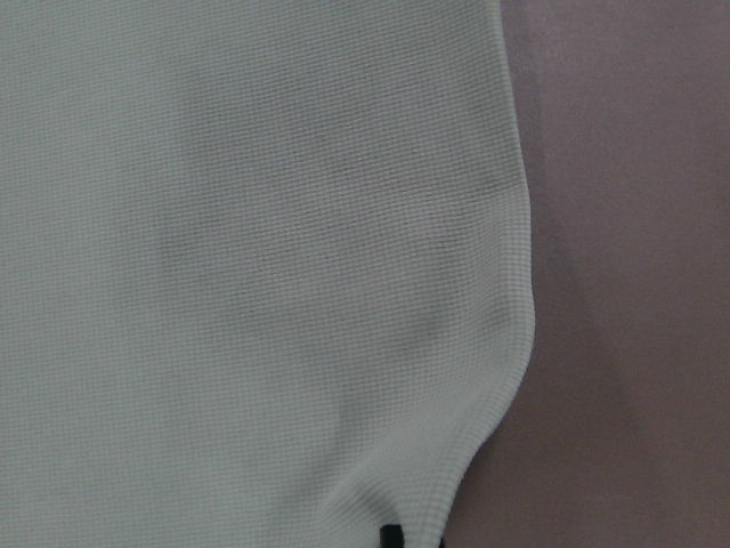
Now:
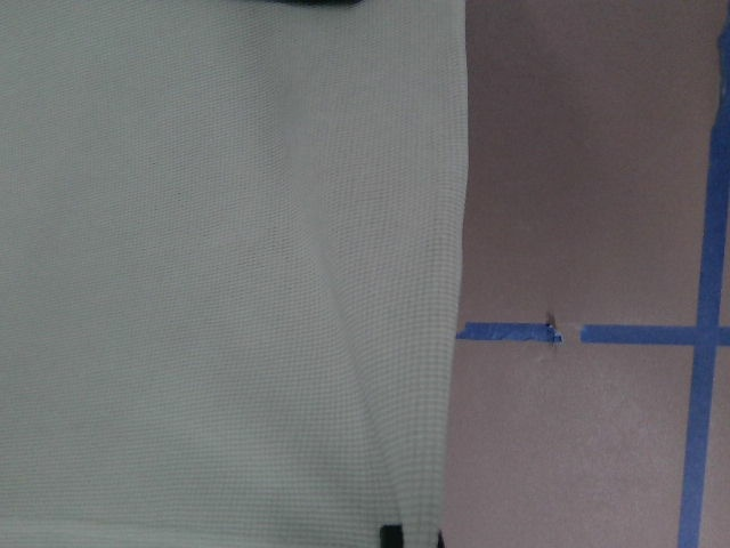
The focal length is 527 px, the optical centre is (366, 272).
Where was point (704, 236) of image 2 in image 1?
out of view
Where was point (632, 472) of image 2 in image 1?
out of view
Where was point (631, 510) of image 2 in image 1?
out of view
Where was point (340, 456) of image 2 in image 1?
out of view
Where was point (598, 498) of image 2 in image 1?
out of view
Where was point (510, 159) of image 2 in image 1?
[605, 457]
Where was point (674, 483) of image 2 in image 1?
out of view
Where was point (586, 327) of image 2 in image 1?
out of view
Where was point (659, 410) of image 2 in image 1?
out of view
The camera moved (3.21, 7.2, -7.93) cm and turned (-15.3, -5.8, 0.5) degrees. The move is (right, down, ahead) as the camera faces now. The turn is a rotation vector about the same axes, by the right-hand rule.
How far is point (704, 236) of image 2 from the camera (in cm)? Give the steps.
In image 1: out of view, so can't triangulate
Estimated depth ~ 25.4 cm
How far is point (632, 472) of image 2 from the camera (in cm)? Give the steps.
In image 1: out of view, so can't triangulate
Estimated depth ~ 28.2 cm
